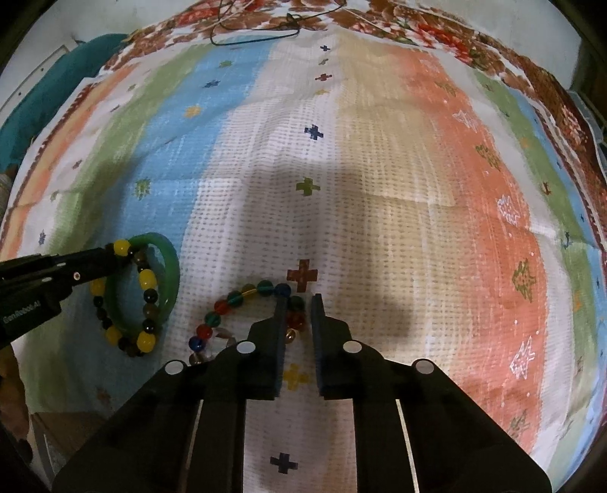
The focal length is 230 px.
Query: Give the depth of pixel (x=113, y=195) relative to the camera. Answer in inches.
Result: 6.5 inches
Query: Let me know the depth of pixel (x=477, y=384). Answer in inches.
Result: 4.1 inches
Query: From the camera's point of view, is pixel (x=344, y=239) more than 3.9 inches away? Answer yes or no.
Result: Yes
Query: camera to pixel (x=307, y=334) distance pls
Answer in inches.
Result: 4.8 inches
